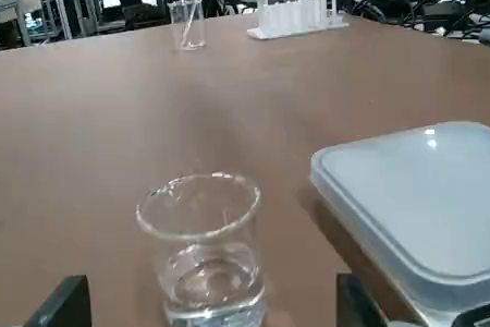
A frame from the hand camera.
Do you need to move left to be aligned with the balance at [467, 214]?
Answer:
no
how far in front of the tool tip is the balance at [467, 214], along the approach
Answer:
6.8cm
